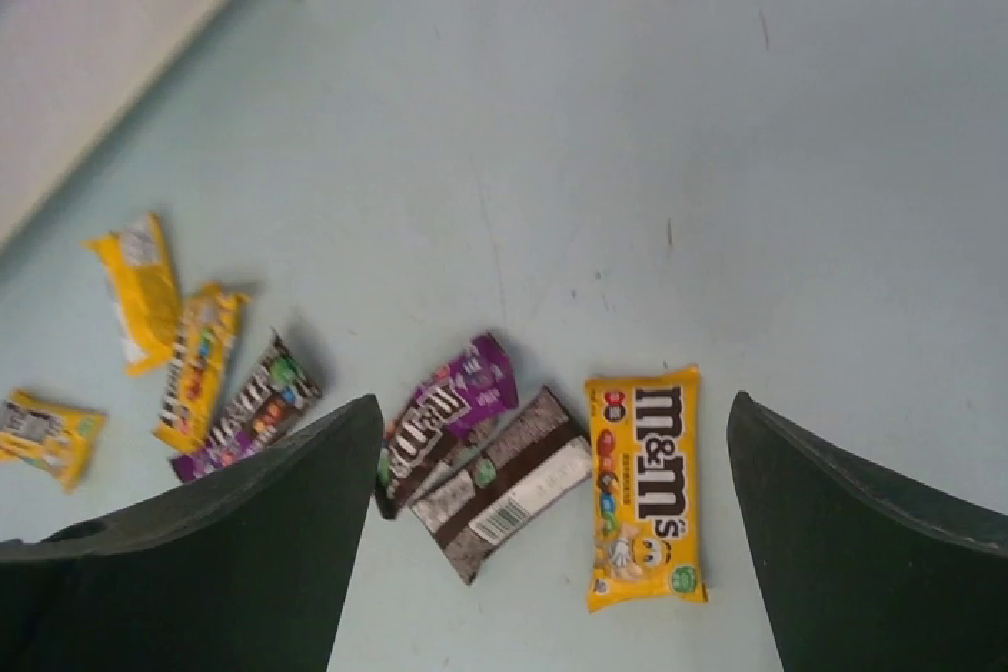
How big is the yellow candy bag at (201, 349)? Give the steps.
Physical span ≈ 12.4 cm
Opposite edges: (173, 447), (220, 288)
Span in the image = sqrt((220 - 173)^2 + (447 - 288)^2) = 166 px
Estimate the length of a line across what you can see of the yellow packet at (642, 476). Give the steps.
Physical span ≈ 11.7 cm
Opposite edges: (639, 378), (646, 597)
Span in the image = sqrt((646 - 639)^2 + (597 - 378)^2) = 219 px
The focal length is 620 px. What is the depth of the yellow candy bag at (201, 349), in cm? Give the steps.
Distance = focal length * physical span / span in the image = 620 * 12.4 / 166 = 46.3 cm
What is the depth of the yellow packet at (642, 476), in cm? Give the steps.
Distance = focal length * physical span / span in the image = 620 * 11.7 / 219 = 33.1 cm
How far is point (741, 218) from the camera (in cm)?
36.3
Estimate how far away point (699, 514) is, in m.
0.339
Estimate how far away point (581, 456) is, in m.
0.354
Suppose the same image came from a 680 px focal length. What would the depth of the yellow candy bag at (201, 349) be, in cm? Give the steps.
Distance = focal length * physical span / span in the image = 680 * 12.4 / 166 = 50.8 cm
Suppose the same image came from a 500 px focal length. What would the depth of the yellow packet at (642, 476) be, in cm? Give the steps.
Distance = focal length * physical span / span in the image = 500 * 11.7 / 219 = 26.7 cm
